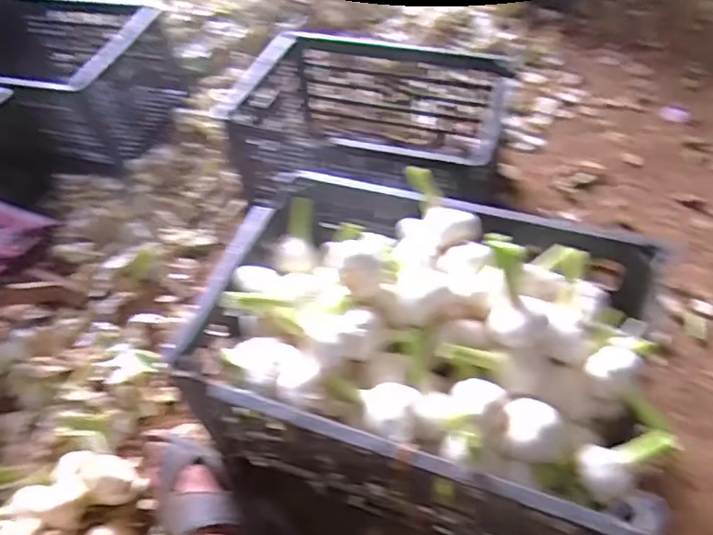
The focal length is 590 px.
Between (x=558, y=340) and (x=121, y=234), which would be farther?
(x=121, y=234)

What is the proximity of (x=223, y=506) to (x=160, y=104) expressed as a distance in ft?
2.995

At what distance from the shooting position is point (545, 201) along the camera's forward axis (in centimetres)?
109.2

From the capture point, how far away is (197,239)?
1092 mm

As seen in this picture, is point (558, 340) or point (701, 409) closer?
point (558, 340)

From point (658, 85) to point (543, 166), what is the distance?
0.386 metres

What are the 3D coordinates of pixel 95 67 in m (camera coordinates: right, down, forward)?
(-0.504, -0.385, 1.129)

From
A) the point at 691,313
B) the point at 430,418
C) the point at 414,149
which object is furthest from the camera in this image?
the point at 414,149

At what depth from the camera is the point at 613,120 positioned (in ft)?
3.918

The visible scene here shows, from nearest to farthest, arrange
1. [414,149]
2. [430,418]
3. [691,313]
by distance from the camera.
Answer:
[430,418]
[691,313]
[414,149]

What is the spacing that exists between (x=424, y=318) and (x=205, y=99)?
0.924 meters

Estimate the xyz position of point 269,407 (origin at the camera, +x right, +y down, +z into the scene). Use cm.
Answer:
(-8.1, 13.1, 54.8)

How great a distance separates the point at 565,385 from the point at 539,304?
0.276 feet

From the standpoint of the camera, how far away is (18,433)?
85.8 cm

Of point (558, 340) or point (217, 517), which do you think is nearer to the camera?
point (558, 340)

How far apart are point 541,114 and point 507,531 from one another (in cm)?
91.4

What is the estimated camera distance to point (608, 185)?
1097 mm

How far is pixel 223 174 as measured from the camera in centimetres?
117.7

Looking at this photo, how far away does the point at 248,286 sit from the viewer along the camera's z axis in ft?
2.159

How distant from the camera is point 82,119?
114.3 cm

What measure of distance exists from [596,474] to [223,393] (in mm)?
347

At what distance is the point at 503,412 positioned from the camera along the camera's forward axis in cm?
53.2

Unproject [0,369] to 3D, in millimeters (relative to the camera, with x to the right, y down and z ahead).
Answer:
(-557, 160, 915)
